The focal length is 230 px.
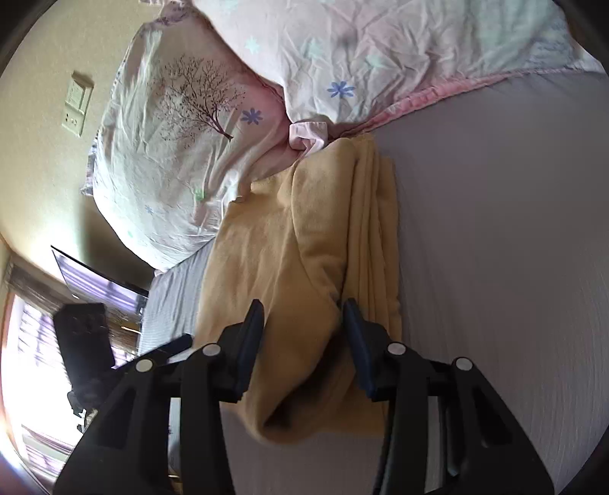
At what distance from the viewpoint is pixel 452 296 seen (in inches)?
5.05

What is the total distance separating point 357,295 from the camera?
127 millimetres

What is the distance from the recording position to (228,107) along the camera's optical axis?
0.253m

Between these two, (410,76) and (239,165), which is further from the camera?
(239,165)

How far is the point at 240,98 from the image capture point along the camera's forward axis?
249 mm

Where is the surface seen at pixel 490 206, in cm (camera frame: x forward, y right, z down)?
(12.7, 13.4, -3.3)

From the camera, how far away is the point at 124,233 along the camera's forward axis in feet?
1.434

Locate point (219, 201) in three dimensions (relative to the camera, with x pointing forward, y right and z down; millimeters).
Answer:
(356, -134, -82)

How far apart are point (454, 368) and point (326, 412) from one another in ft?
0.226

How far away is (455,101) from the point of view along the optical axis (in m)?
0.163

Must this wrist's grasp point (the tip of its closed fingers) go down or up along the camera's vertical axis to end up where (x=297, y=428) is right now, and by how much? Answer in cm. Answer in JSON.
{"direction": "down", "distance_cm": 5.6}

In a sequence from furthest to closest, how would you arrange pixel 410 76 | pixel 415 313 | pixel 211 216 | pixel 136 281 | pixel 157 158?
1. pixel 136 281
2. pixel 211 216
3. pixel 157 158
4. pixel 410 76
5. pixel 415 313

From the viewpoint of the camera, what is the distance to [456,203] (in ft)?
0.479

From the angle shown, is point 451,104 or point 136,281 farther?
point 136,281

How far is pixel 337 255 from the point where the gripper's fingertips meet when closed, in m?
0.040

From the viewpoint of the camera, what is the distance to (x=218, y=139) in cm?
28.0

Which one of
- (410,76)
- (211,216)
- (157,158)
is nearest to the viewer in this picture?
(410,76)

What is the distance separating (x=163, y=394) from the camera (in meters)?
0.063

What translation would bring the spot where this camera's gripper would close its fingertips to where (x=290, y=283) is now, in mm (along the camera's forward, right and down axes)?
(1, -8, -19)

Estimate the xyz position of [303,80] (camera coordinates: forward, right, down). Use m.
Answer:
(0.208, 0.000, -0.189)

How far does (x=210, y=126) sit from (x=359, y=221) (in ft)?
0.816

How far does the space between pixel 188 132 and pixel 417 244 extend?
1.000 feet

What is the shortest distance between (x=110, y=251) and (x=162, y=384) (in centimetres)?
96.6

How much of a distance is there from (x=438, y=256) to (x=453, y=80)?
0.684ft

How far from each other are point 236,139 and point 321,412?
314 millimetres

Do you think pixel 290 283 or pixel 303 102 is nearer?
pixel 290 283

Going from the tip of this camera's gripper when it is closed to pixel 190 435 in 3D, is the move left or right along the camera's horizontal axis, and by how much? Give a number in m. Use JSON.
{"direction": "left", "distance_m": 0.031}
